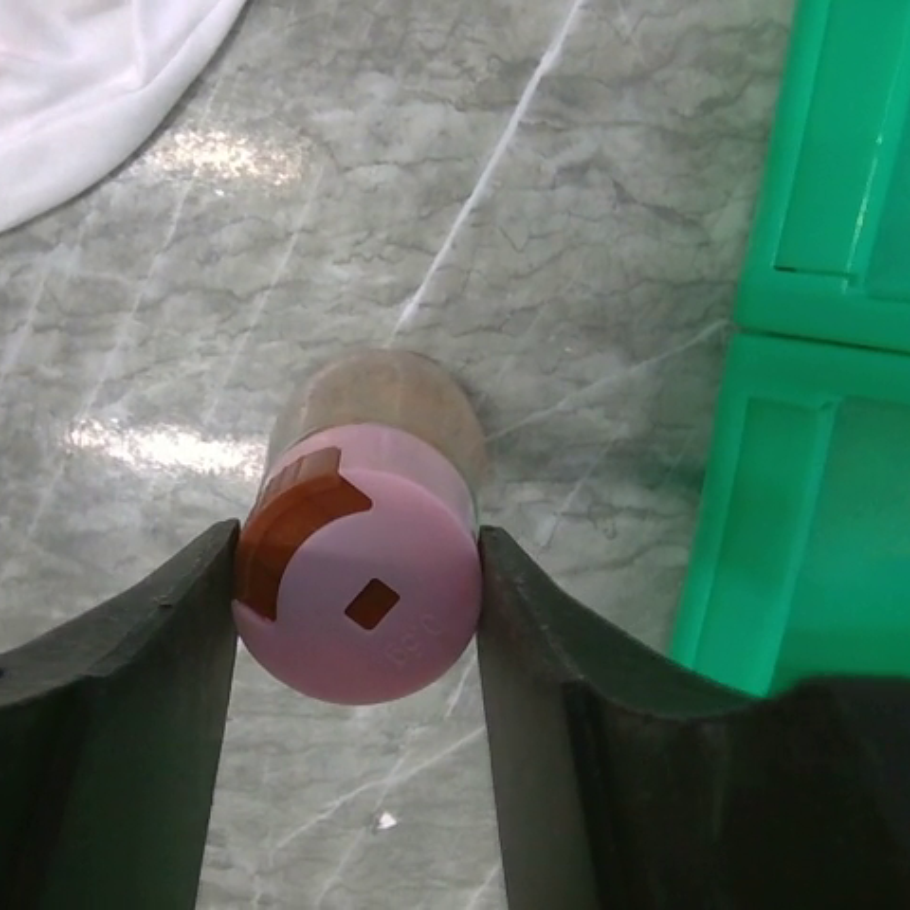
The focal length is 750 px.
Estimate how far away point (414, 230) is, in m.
0.220
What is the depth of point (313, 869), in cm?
28.0
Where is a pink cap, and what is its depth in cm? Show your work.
Location: (359, 582)
Endpoints: (350, 702), (368, 426)
Apparent size = √((368 - 350)² + (702 - 426)²) = 277 px
True size ≈ 5.2 cm
Depth = focal length × true size / apparent size = 750 × 5.2 / 277 = 14.1 cm
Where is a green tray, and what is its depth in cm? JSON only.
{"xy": [835, 548], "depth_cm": 23.6}
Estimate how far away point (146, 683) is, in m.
0.086
